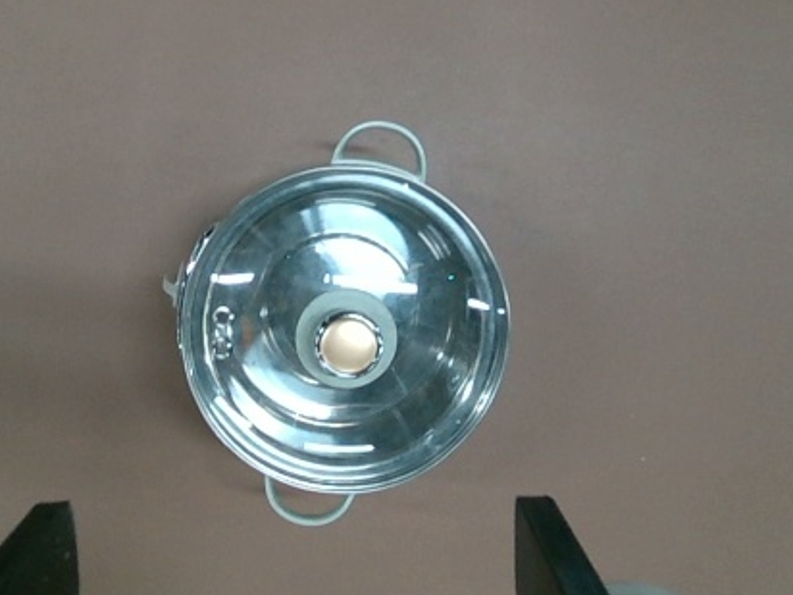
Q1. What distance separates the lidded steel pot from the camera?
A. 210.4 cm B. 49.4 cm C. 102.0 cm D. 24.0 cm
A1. B

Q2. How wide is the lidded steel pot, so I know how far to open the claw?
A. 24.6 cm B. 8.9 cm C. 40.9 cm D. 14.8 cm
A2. A

